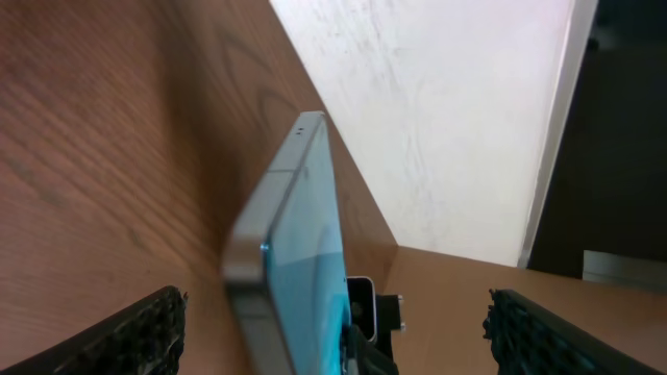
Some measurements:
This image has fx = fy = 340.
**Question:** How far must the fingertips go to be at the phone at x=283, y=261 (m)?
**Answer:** ~0.039 meters

